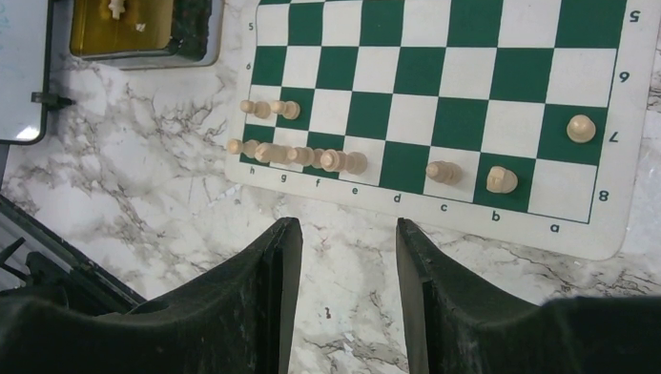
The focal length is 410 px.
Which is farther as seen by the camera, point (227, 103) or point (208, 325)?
point (227, 103)

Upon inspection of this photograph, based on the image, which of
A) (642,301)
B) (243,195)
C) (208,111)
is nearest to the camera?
(642,301)

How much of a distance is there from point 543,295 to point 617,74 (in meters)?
0.148

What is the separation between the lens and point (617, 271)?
0.242 m

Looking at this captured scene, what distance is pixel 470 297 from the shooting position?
0.075 metres

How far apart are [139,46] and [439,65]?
1.173ft

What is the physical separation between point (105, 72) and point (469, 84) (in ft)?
1.473

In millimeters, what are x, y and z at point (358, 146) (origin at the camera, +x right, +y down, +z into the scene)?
(23, -33, 336)

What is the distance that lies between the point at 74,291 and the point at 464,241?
1.600ft

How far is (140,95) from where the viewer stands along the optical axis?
1.598ft

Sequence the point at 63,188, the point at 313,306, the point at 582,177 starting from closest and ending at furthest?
the point at 582,177
the point at 313,306
the point at 63,188

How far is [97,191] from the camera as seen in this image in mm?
527

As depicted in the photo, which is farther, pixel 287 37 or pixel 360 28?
pixel 287 37

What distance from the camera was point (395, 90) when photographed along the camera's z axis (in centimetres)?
31.8

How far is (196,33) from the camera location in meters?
0.398

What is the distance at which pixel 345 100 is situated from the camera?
1.121ft

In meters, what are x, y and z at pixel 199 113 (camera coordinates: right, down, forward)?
(-0.134, -0.077, 0.435)

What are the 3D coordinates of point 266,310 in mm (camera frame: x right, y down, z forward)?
(-15, 29, 99)

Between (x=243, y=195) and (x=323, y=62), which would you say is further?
(x=243, y=195)

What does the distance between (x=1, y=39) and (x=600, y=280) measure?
26.82 inches

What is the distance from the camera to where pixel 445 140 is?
297 mm

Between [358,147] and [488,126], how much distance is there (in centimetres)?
10.4

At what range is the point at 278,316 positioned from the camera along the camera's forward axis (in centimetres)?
11.1
